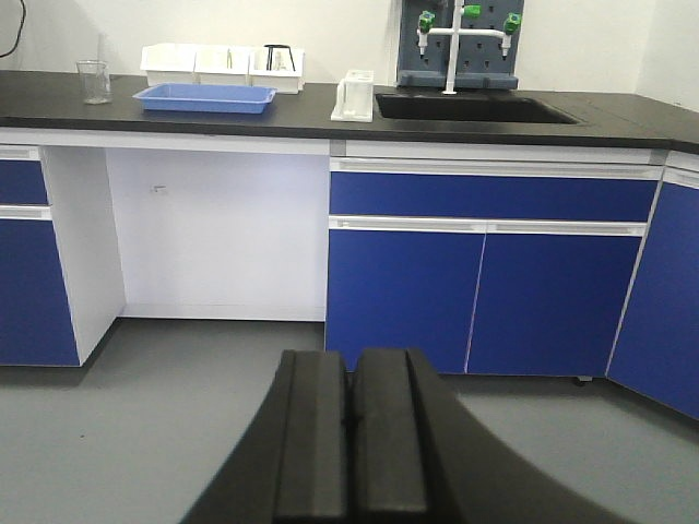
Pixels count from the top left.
Prompt: How far into the scene is the surface at column 46, row 333, counting from the camera? A rough figure will do.
Response: 143 centimeters

Prompt: What is the Euclidean distance between the surface at column 607, row 474 and the surface at column 46, row 333? A rough figure will do.
Response: 144 centimeters

Prompt: What depth would a depth sensor at the camera report for the surface at column 21, row 298? A rough figure will do.
Response: 138 centimeters

Prompt: Tell me how far it is between the surface at column 667, row 369 and the surface at column 489, row 58. A rough figure will do.
Response: 107 centimeters

Prompt: Estimate how far from the lens the surface at column 315, row 223 is. A rough figure will do.
Response: 169 centimeters

Prompt: Quick one: the surface at column 667, row 369 nearer the lens than the surface at column 489, row 58? Write 1 for yes and 0 for no.
Response: 1

